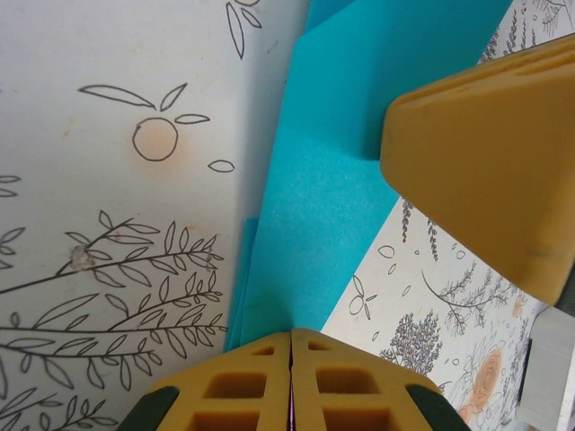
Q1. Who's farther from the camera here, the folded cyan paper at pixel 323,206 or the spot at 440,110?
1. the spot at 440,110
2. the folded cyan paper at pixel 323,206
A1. 2

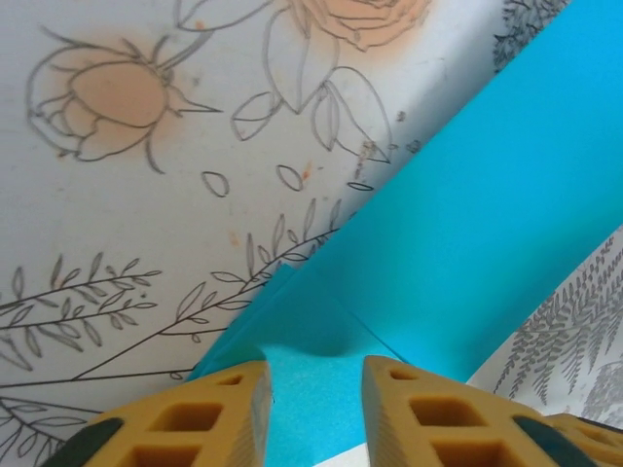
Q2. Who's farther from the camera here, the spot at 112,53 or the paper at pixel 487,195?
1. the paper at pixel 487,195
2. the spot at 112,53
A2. 1

